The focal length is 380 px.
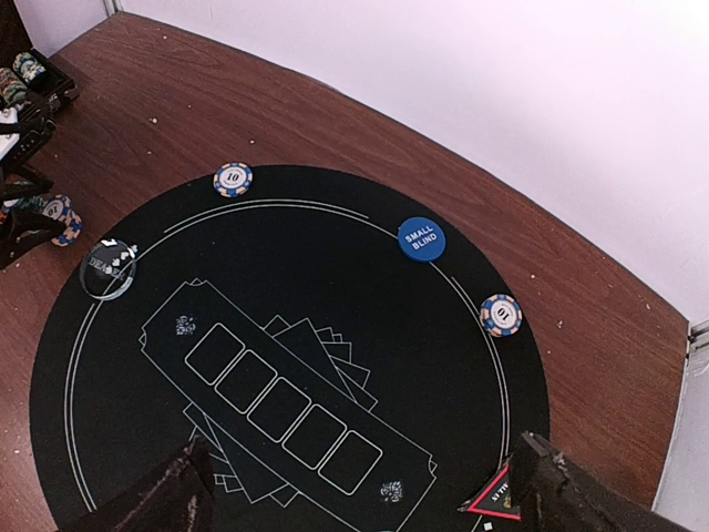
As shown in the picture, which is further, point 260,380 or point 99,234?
point 99,234

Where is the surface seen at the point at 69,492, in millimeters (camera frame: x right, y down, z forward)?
(-249, 196, 212)

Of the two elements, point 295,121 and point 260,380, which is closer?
point 260,380

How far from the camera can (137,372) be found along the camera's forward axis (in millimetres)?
272

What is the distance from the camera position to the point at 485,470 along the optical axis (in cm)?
27.7

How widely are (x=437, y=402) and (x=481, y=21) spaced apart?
35.6 centimetres

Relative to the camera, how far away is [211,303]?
12.18 inches

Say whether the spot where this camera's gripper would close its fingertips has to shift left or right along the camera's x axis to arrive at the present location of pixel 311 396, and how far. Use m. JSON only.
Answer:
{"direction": "left", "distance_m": 0.040}

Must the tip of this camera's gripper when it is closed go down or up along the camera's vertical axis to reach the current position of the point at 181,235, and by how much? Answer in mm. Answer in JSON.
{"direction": "up", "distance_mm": 81}

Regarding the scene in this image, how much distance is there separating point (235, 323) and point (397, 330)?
0.139 metres

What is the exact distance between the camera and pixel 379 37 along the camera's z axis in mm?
373

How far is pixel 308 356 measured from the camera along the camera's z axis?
0.303 metres

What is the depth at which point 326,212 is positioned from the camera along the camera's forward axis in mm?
366

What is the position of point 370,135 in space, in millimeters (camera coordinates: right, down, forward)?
(13, -149, 423)

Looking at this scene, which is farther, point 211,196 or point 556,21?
point 211,196

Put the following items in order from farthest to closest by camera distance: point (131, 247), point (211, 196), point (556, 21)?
point (211, 196) → point (131, 247) → point (556, 21)

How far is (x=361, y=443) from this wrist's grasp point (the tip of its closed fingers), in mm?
205

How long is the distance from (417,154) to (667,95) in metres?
0.284

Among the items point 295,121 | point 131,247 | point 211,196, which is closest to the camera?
point 131,247

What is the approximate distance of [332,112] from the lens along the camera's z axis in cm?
43.3

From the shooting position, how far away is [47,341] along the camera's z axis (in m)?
0.265

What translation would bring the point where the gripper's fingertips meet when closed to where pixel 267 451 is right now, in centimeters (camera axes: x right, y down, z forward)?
(-7.4, 9.3, 17.2)

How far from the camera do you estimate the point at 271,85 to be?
442mm

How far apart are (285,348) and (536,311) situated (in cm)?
24.8

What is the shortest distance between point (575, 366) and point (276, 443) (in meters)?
0.296

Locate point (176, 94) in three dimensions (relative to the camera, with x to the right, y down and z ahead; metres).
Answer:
(-0.239, -0.220, 0.418)

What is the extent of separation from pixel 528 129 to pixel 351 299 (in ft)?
0.859
